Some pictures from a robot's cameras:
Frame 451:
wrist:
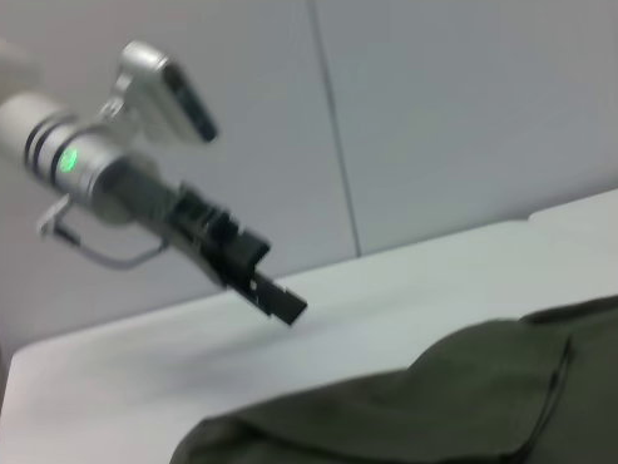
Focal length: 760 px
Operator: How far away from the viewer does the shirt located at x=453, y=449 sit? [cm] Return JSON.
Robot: {"result_cm": 45.6}
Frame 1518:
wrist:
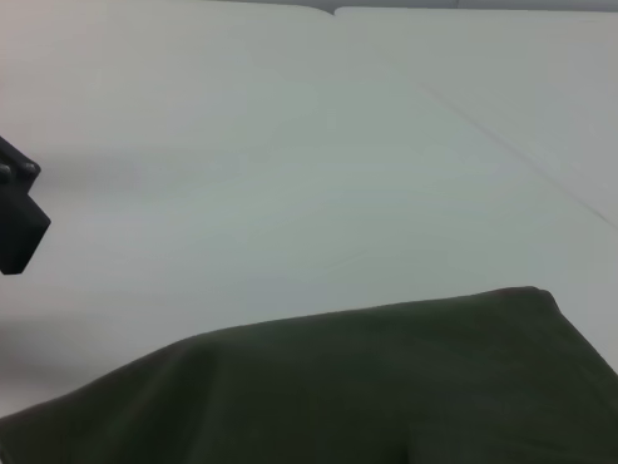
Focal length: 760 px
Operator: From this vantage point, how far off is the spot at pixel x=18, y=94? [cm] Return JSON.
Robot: {"result_cm": 50.6}
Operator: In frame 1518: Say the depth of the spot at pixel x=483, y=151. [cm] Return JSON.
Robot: {"result_cm": 54.4}
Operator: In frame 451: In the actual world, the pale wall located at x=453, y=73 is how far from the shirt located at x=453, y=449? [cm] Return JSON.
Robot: {"result_cm": 54.1}
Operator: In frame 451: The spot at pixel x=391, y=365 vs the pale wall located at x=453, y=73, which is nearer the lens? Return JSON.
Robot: {"result": "spot at pixel x=391, y=365"}
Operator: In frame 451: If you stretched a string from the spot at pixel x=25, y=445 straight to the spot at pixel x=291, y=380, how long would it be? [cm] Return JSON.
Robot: {"result_cm": 20.7}
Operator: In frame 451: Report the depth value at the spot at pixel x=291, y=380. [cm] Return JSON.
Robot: {"result_cm": 60.6}
